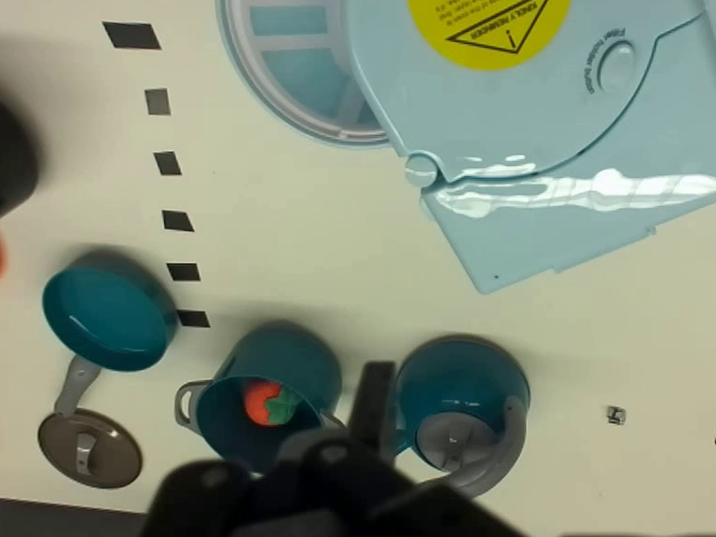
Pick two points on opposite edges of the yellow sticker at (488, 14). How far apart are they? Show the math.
Actual size: about 6.3 cm
Edges: (411, 14), (566, 14)
Size in pixels = 566 - 411 = 155 px
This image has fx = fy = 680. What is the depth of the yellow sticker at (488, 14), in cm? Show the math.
Depth = focal length * actual size / size in pixels = 680 * 6.3 / 155 = 27.6 cm
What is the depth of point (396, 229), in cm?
55.9
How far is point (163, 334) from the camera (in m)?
0.619
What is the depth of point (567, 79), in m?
0.285
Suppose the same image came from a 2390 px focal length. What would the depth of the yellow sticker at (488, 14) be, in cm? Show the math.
Depth = focal length * actual size / size in pixels = 2390 * 6.3 / 155 = 97.1 cm
